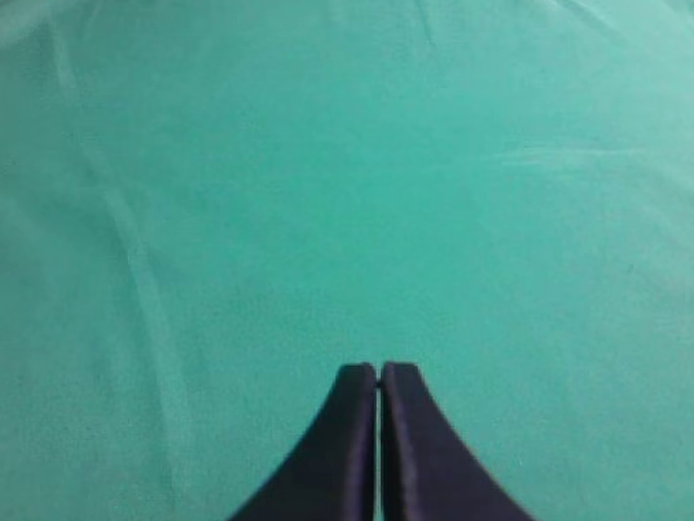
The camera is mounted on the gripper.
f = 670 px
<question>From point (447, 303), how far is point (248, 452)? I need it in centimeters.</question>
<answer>11.0 centimeters</answer>
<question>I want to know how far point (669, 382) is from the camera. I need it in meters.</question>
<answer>0.272 meters</answer>
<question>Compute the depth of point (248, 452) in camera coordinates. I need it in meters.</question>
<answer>0.263 meters</answer>
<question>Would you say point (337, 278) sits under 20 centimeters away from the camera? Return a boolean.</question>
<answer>false</answer>
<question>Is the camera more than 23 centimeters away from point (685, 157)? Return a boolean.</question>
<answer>true</answer>
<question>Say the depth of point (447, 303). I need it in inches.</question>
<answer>12.2 inches</answer>
